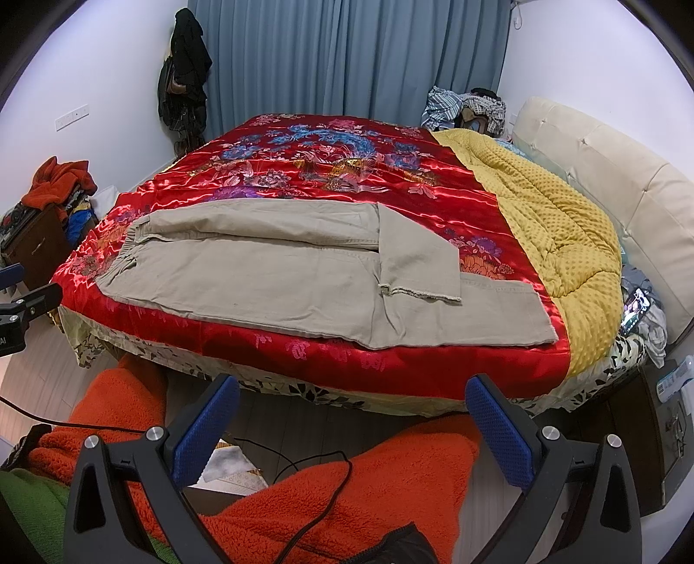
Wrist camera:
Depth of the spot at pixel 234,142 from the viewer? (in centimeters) Roughly 112.5 cm from the viewpoint.
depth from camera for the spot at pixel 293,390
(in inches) Looks like 18.9 in.
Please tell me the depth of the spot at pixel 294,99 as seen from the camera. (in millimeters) The depth is 2310 mm.
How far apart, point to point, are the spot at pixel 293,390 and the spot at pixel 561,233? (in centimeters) Close to 93.7 cm.
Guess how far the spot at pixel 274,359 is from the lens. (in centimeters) It's about 39.0 cm away.
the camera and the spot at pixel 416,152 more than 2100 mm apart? no
